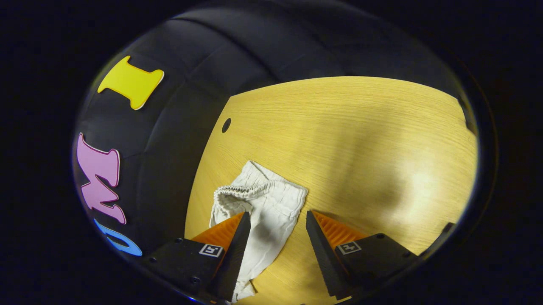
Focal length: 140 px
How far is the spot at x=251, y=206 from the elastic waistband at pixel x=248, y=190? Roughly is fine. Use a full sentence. The 3D distance between the spot at x=251, y=206 and the elastic waistband at pixel x=248, y=190 comes to 3 cm.
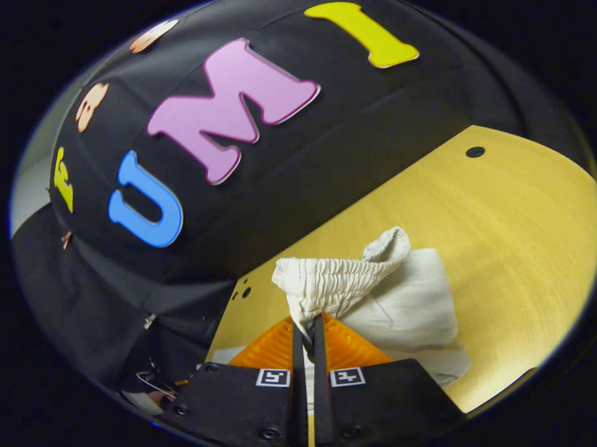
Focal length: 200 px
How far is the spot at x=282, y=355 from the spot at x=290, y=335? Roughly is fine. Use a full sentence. The 3D distance between the spot at x=282, y=355 and the spot at x=290, y=335 comes to 2 cm.
